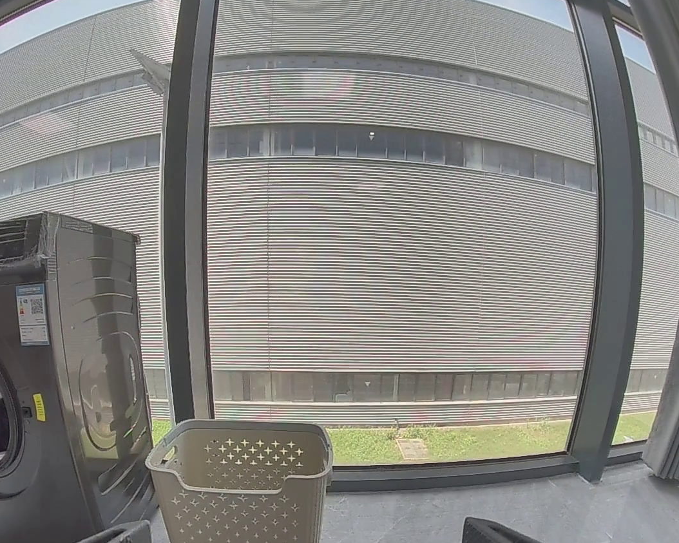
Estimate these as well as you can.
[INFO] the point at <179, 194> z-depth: 862 mm.
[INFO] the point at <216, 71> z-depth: 986 mm.
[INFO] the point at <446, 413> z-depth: 1068 mm.
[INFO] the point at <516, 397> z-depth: 1100 mm.
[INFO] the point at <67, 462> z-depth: 442 mm.
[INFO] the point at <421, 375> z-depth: 1064 mm.
